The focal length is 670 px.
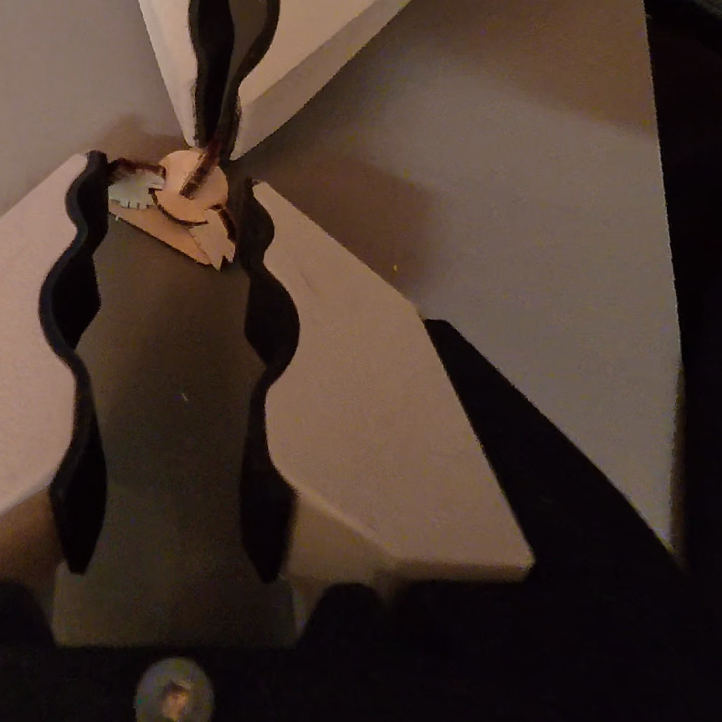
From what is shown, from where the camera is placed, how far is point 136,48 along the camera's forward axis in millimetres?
150

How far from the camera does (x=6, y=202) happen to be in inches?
5.20

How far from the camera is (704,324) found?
0.709ft

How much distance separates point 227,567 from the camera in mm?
150

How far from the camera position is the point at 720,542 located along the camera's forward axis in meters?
0.20

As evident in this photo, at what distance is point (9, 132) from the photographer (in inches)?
5.24
